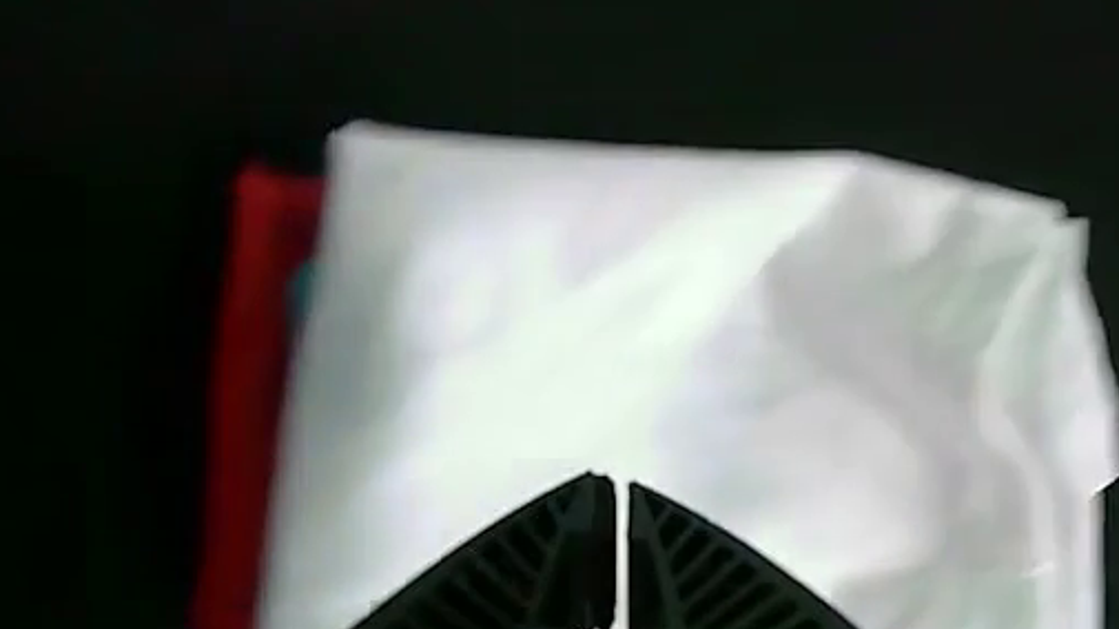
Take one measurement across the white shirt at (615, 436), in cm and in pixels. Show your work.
Real span ≈ 23.3 cm
Endpoints: (291, 386), (1097, 512)
Apparent span = √((1097 − 291)² + (512 − 386)²) = 816 px
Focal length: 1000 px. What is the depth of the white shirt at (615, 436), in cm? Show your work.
Depth = focal length × real span ÷ apparent span = 1000 × 23.3 ÷ 816 = 28.6 cm
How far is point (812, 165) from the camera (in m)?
0.296
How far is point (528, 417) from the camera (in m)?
0.260
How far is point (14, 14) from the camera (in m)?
0.297
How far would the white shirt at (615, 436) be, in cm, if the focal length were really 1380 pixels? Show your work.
Depth = focal length × real span ÷ apparent span = 1380 × 23.3 ÷ 816 = 39.4 cm
